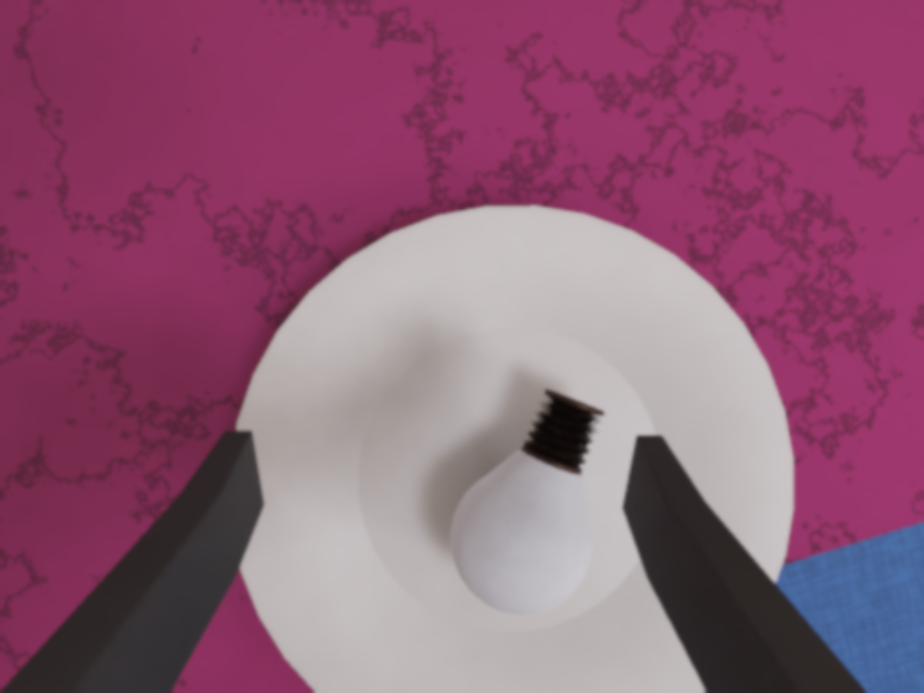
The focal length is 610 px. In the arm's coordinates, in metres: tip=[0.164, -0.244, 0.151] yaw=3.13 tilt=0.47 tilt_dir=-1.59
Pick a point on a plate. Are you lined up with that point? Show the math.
Plate: at (459, 397)
Spot straight below the gripper: (444, 408)
Offset right in the image ≈ 0.007 m
Offset up in the image ≈ 0.005 m
Image right, in the arm's axes = (cos(yaw), sin(yaw)) = (cos(3.13), sin(3.13)) = (-1.000, 0.012)
Image up, in the arm's axes = (-sin(yaw), cos(yaw)) = (-0.012, -1.000)
Move = offset right × image right + offset up × image up = 0.007 × (-1.000, 0.012) + 0.005 × (-0.012, -1.000) = (-0.007, -0.005) m
Goal = tip + move = (0.164, -0.244) + (-0.007, -0.005) = (0.157, -0.249) m
Length of the move = √((-0.007)² + (-0.005)²) = 0.009 m
Lined up (within 0.02 m)? 0.009 < 0.02, so yes
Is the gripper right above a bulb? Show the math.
Bulb: at (531, 517)
Spot straight below the gripper: (444, 408)
Offset right in the image ≈ 0.031 m
Offset up in the image ≈ -0.032 m
Image right, in the arm's axes = (cos(yaw), sin(yaw)) = (cos(3.13), sin(3.13)) = (-1.000, 0.012)
Image up, in the arm's axes = (-sin(yaw), cos(yaw)) = (-0.012, -1.000)
Move = offset right × image right + offset up × image up = 0.031 × (-1.000, 0.012) + (-0.032) × (-0.012, -1.000) = (-0.031, 0.032) m
Goal = tip + move = (0.164, -0.244) + (-0.031, 0.032) = (0.133, -0.212) m
Length of the move = √((-0.031)² + 0.032²) = 0.045 m
Lined up (within 0.02 m)? 0.045 ≥ 0.02, so no
